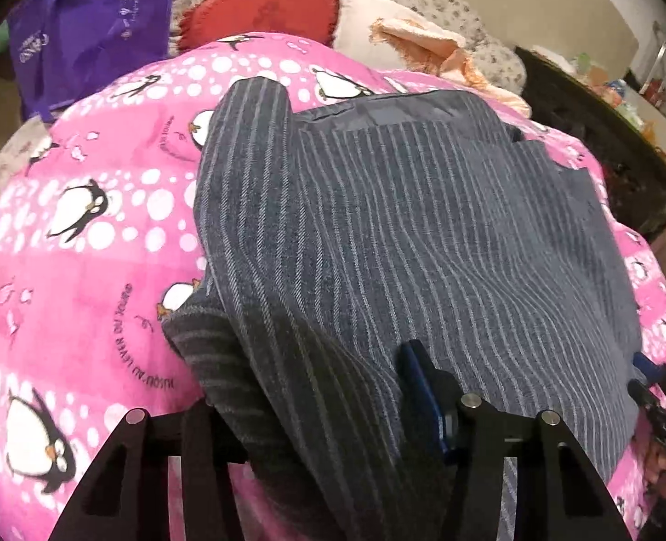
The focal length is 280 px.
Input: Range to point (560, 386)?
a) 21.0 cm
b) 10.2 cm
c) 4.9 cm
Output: b) 10.2 cm
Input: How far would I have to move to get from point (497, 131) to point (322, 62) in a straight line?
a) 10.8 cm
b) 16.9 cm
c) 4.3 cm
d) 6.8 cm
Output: b) 16.9 cm
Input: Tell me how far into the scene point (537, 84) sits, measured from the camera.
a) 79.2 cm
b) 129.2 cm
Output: a) 79.2 cm
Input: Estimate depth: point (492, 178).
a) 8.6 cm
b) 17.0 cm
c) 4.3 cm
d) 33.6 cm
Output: b) 17.0 cm
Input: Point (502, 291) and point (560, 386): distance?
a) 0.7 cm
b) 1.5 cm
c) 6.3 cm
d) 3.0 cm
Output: c) 6.3 cm
